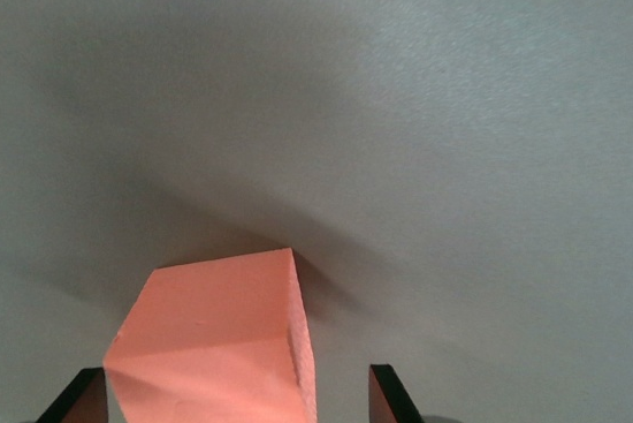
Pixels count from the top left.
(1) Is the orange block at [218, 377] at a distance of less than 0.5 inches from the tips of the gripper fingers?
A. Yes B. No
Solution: B. No
